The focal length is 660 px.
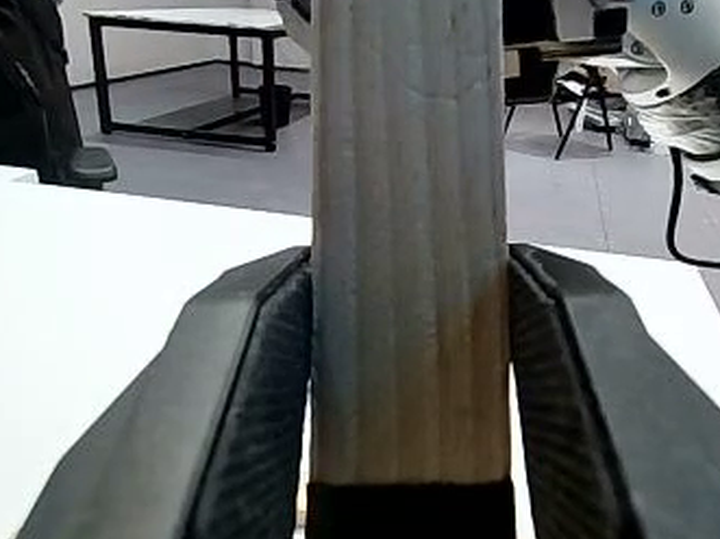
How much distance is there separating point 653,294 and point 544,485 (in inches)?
21.16

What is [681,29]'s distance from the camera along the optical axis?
0.258m

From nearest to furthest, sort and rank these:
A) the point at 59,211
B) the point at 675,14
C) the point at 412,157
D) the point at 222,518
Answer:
the point at 222,518
the point at 412,157
the point at 675,14
the point at 59,211

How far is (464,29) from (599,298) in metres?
0.041

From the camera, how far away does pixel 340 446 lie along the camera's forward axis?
0.297 ft

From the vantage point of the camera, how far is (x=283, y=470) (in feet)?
0.254

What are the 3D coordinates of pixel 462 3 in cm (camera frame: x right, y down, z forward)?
(1.4, -3.7, 8.8)

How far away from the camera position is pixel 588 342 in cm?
6.8

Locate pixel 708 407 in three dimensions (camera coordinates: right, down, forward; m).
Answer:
(0.032, 0.013, 0.061)

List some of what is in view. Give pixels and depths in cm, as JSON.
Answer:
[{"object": "crossbar", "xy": [412, 90], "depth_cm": 8.9}]

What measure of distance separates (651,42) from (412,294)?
230 millimetres

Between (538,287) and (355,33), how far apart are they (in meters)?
0.043

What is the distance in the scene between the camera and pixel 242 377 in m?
0.067

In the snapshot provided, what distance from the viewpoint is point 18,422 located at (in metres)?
0.391

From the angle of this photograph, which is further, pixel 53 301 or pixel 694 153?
pixel 53 301

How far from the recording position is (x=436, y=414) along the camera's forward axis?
9.1 cm

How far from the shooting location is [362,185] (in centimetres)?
9.0

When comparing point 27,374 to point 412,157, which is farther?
point 27,374
